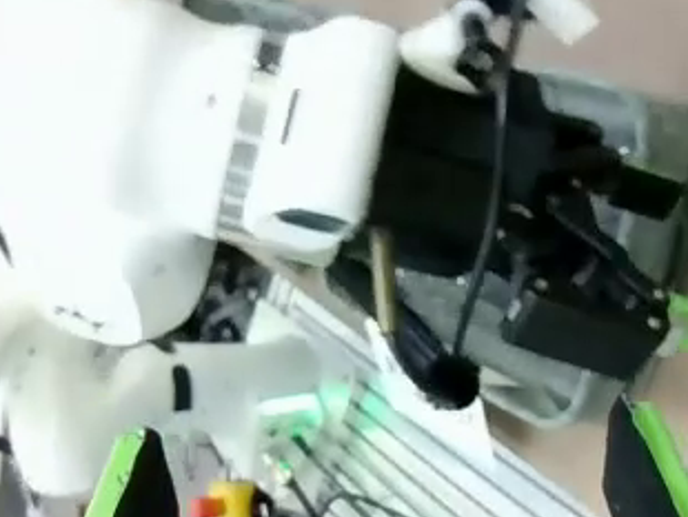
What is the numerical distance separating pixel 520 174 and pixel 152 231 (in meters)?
0.141

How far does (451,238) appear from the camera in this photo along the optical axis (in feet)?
1.027

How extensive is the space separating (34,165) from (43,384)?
0.610 metres

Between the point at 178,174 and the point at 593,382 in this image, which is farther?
the point at 593,382

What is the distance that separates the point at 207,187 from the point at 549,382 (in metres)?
0.382

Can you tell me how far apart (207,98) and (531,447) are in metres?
0.441

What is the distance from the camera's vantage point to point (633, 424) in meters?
0.125

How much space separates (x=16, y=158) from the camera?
11.18 inches

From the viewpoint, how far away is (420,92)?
0.972ft

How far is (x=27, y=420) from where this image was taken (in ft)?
2.720

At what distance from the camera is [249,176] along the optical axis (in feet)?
0.901

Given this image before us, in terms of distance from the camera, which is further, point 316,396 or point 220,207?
point 316,396

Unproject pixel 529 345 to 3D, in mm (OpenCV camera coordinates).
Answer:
(71, 33, 304)

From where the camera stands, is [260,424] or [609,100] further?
[260,424]

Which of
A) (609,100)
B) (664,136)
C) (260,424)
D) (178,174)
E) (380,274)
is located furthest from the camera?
(260,424)

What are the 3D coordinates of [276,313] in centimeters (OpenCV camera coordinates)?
(-9.2, 7.6, 110.3)

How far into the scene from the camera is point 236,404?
38.85 inches

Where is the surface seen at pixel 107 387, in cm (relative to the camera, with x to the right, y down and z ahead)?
(-26.4, 14.4, 87.4)

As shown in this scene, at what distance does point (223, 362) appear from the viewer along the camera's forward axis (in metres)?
0.991

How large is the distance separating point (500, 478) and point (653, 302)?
0.544 m

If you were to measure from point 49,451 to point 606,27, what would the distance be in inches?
27.57

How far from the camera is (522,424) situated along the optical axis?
0.620 meters

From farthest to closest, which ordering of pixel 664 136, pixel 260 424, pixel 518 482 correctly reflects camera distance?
pixel 260 424 → pixel 518 482 → pixel 664 136
